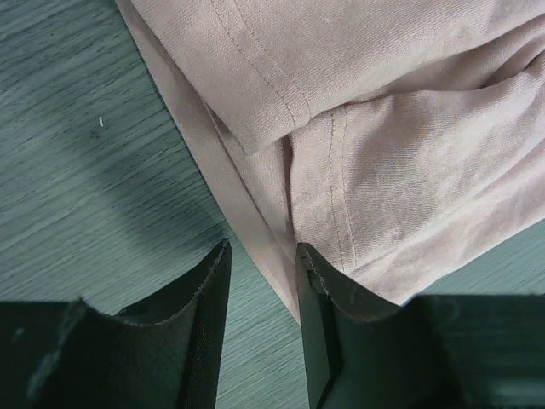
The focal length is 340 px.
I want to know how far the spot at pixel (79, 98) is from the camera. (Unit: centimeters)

10.6

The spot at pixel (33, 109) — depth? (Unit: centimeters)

10.3

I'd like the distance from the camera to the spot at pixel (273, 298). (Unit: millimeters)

180

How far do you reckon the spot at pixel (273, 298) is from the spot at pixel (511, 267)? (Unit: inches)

7.6

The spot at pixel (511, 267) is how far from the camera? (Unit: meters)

0.251

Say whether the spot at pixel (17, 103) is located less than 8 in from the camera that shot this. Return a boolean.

true

